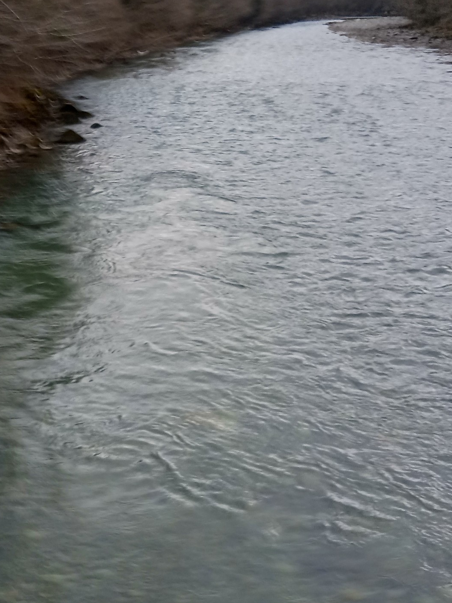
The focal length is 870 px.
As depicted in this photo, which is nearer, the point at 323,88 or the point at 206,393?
the point at 206,393

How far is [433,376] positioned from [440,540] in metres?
2.17

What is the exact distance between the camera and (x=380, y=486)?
5.90 metres

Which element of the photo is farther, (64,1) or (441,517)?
(64,1)

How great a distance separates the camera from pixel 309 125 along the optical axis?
19.4 meters

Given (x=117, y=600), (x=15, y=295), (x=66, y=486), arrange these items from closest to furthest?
(x=117, y=600), (x=66, y=486), (x=15, y=295)

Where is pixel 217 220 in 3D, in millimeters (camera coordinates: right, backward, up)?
(-121, -11959, 1124)

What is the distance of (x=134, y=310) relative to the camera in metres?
8.89

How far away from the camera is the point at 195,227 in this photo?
38.1 feet

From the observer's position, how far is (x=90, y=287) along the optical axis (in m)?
9.66

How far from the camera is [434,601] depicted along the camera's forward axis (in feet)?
16.2

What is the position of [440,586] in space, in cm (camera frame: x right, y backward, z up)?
(120, -504, -161)

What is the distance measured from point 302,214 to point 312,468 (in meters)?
6.50

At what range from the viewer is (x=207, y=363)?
765 centimetres

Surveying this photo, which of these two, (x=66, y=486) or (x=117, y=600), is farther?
(x=66, y=486)

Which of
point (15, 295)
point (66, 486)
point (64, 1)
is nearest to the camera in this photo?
point (66, 486)

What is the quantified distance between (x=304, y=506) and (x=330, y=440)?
0.84 metres

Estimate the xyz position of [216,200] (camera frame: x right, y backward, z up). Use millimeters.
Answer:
(-144, -13025, 1529)

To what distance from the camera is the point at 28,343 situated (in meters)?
8.19

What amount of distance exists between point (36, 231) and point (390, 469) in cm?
729

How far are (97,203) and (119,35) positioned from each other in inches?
948

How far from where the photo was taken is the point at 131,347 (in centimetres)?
802

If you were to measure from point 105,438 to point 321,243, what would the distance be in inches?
200
